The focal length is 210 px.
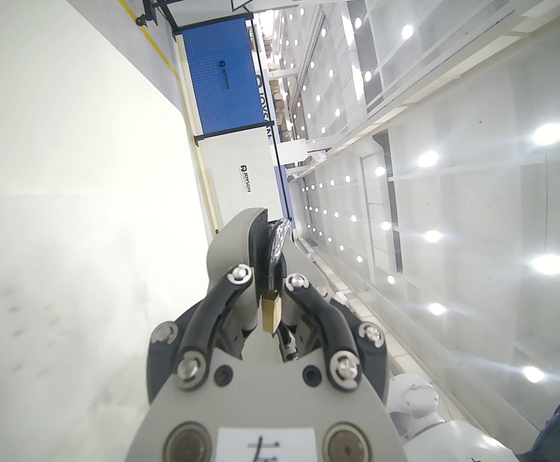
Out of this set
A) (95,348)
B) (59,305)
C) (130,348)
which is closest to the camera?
(59,305)

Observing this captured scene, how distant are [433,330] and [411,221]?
12.282ft

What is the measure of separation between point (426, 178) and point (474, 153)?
4.399 ft

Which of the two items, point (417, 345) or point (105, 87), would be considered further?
point (417, 345)

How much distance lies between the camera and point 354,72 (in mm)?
6765

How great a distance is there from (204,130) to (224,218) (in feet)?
4.26

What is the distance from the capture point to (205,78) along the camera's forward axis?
2.76 m

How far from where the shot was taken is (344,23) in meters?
6.47

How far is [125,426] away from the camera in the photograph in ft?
0.73

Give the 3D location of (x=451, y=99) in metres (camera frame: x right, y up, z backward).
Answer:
(4.695, 3.437, -5.088)

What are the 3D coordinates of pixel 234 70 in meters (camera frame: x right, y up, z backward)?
(-0.515, 2.179, -2.762)

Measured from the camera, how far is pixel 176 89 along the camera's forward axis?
2.50 m

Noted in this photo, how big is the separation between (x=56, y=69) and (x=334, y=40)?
986.6 centimetres

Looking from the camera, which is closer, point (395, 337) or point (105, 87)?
point (105, 87)

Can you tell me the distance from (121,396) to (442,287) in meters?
8.32

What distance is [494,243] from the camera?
4.90 meters

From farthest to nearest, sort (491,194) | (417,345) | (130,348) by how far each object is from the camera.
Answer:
(417,345)
(491,194)
(130,348)

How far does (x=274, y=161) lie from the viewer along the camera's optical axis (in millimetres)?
3022

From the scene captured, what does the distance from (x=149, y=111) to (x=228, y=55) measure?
10.446ft

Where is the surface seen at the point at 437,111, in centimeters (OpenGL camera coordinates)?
(457.3, 331.3, -548.4)

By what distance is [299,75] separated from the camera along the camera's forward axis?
872.1 cm

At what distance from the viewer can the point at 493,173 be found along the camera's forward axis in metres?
4.66

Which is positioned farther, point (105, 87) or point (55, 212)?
point (105, 87)
